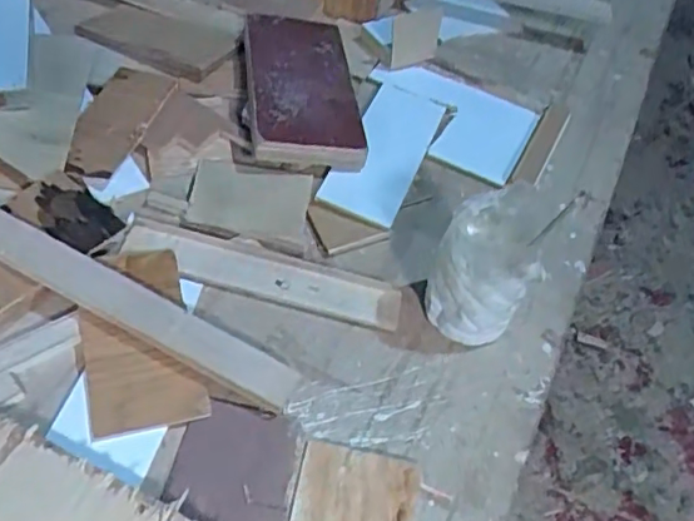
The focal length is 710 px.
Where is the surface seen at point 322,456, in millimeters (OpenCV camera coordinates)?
(-15, 121, 440)

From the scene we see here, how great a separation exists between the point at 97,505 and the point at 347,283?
22.3cm

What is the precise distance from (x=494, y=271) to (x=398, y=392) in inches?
4.08

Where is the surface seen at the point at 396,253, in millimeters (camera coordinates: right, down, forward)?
(38, -5, 544)

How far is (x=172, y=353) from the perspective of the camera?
45.9cm

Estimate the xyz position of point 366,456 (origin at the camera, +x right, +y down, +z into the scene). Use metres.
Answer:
(0.012, 0.121, 0.441)

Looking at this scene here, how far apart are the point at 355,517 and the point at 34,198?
312 mm

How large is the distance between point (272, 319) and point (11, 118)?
0.859ft

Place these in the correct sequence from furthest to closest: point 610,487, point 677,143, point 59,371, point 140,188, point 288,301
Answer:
point 677,143 > point 610,487 > point 140,188 > point 288,301 > point 59,371

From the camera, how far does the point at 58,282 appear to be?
1.543ft

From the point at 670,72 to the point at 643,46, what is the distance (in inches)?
44.40

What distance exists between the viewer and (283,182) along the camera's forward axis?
0.570 metres

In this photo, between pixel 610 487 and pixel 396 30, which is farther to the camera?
pixel 610 487

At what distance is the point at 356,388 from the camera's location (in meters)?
0.475

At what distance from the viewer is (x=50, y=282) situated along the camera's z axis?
471 mm

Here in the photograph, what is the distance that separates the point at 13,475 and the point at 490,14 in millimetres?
612

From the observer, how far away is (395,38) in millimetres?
670

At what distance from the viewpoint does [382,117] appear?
637 millimetres

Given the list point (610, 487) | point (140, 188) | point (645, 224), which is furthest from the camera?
point (645, 224)

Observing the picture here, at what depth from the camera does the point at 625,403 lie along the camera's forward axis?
3.840ft

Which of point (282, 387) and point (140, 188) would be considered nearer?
point (282, 387)

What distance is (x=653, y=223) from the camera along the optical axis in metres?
1.463

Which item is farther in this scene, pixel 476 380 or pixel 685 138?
pixel 685 138
